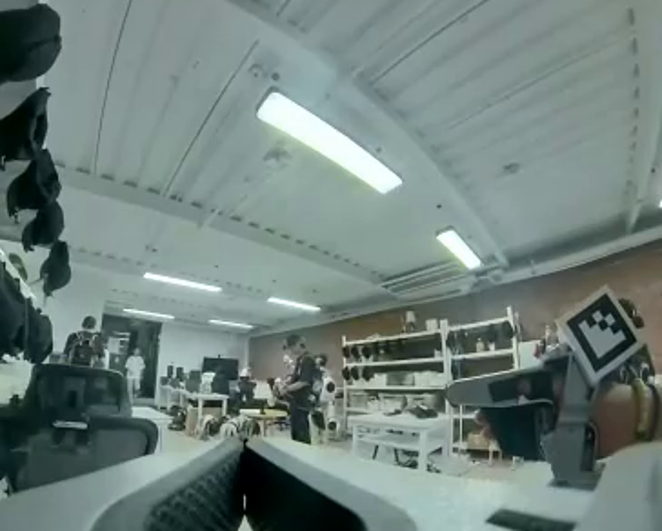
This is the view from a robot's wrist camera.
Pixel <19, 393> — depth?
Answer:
0.53 m
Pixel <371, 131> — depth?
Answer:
2.02 m
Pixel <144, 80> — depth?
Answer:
1.32 m
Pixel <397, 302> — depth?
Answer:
5.10 m
